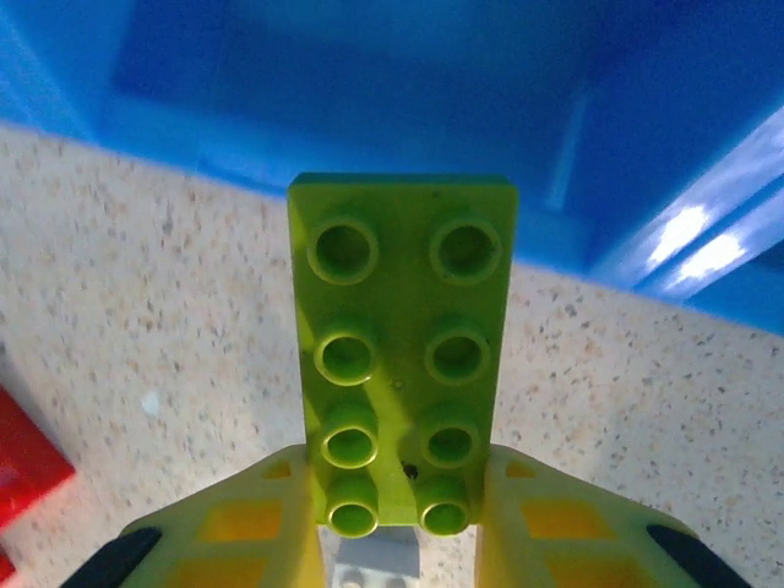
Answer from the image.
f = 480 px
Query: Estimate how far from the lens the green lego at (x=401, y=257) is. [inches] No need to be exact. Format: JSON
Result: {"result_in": 3}
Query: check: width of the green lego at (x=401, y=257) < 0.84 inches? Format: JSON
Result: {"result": false}
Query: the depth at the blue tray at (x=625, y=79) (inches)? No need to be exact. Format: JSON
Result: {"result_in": 6}
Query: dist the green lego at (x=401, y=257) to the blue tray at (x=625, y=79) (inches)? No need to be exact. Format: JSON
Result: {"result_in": 4}
